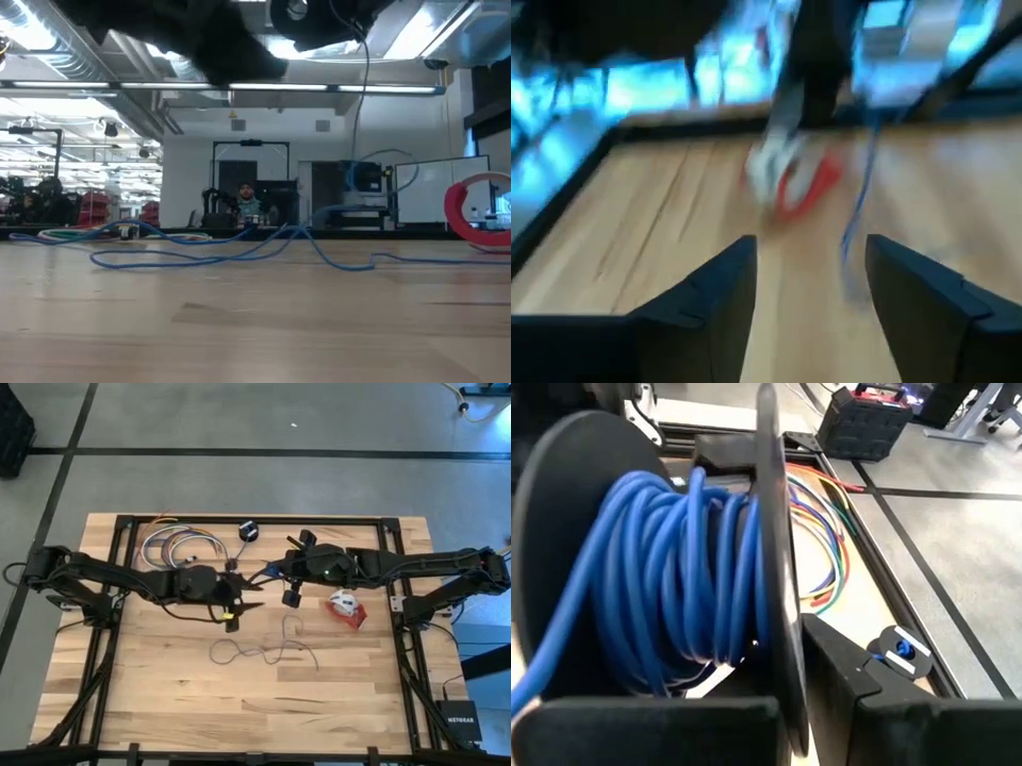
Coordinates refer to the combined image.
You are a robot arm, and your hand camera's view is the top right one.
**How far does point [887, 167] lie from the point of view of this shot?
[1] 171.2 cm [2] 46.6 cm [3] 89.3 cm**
[2]

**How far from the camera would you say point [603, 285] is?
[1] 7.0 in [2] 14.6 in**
[2]

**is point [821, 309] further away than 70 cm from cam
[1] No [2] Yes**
[1]

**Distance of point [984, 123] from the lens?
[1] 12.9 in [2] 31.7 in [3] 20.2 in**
[3]

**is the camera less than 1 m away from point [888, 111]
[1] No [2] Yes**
[2]

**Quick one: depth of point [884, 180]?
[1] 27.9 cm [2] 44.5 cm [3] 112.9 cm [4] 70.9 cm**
[2]

